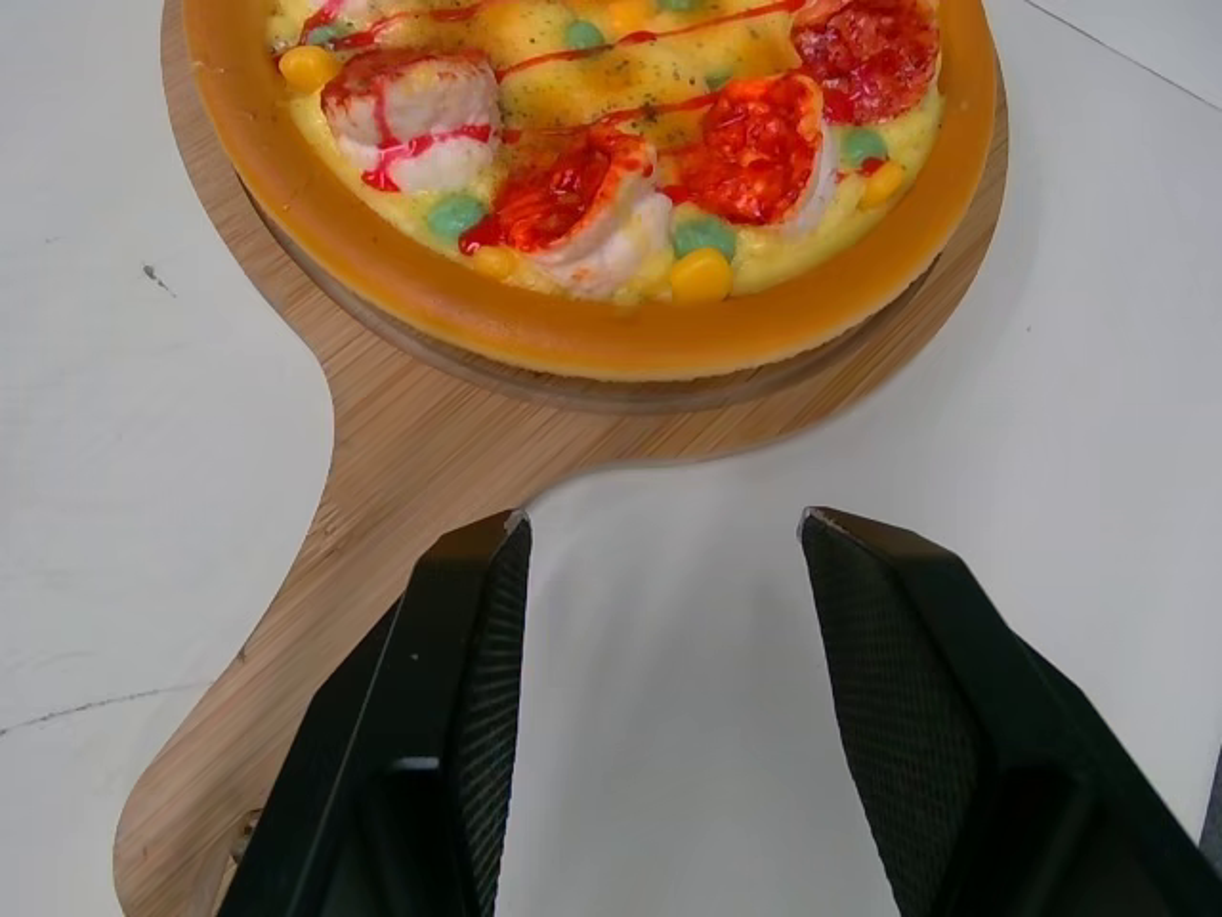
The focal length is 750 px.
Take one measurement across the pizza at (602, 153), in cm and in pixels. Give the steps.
Actual span ≈ 12.6 cm
Edges: (317, 153), (928, 153)
Apparent span = 928 - 317 = 611 px
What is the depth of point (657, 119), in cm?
15.2
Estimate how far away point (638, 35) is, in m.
0.158
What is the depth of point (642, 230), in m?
0.139
